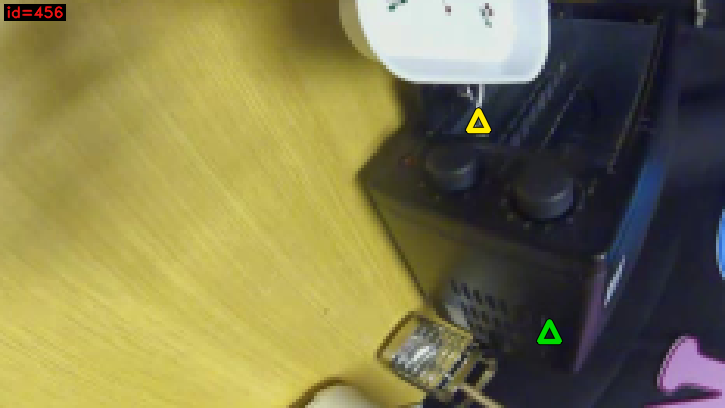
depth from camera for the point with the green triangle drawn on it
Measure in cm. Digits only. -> 32.1
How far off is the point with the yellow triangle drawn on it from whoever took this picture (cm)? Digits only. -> 32.0
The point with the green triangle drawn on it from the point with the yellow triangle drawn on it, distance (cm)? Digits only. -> 20.2
